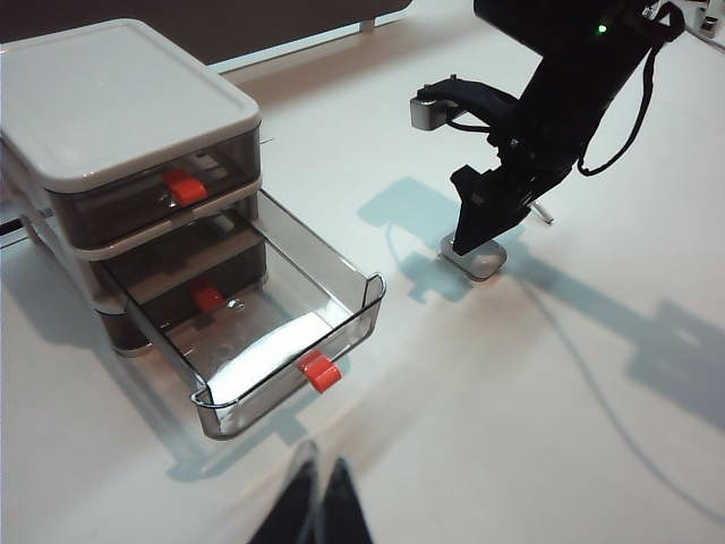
Q: For this image, determine the depth of pixel [479, 206]. A rough figure will do.
A: 38 cm
Q: Give me the difference in range between pixel [704, 416] and pixel [152, 224], the first being farther. A rough figure will do.
A: 8 cm
Q: What's the z-distance of pixel [610, 153] from the camera? A rough figure will do.
A: 64 cm
